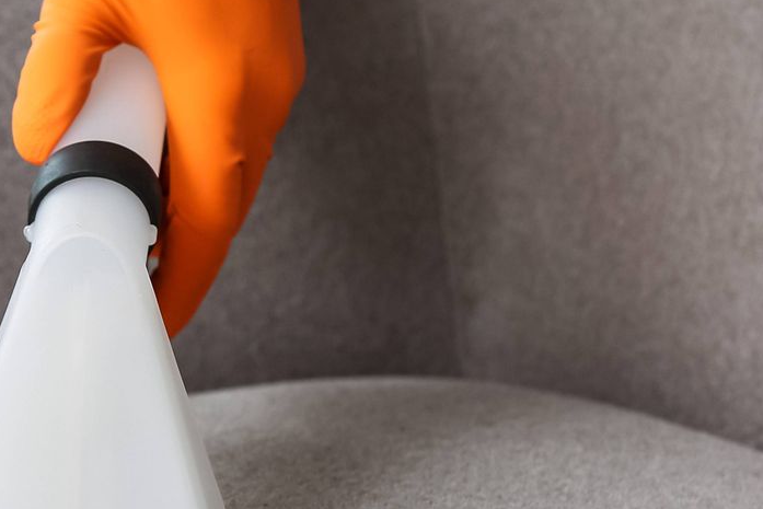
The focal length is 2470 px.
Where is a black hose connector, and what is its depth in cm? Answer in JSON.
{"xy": [100, 168], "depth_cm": 76.9}
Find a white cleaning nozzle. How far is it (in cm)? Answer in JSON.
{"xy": [82, 421], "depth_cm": 75.1}
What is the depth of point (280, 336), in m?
1.02
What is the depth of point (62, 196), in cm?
76.8
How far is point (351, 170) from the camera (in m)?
1.03
